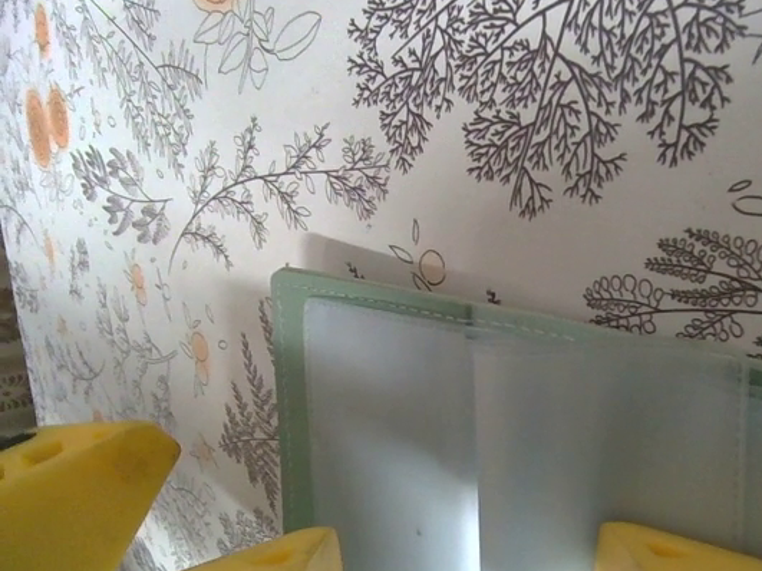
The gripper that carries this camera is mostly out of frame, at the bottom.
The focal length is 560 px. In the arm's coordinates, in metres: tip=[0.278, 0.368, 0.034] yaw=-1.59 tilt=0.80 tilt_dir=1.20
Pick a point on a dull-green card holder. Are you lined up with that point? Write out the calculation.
Dull-green card holder: pixel (547, 426)
Going straight down, the gripper lands at: (521, 519)
Error right in the image ~ 0.005 m
Error up in the image ~ 0.019 m
Image right, in the arm's axes = (cos(yaw), sin(yaw)) = (cos(-1.59), sin(-1.59)) = (-0.019, -1.000)
Image up, in the arm's axes = (-sin(yaw), cos(yaw)) = (1.000, -0.019)
Move = error right * image right + error up * image up = 0.005 * (-0.019, -1.000) + 0.019 * (1.000, -0.019) = (0.019, -0.005) m
Goal = tip + move = (0.278, 0.368) + (0.019, -0.005) = (0.297, 0.363) m
Length of the move = sqrt(0.019**2 + (-0.005)**2) = 0.01965 m
Lined up (within 0.02 m)? 0.01965 < 0.02, so yes
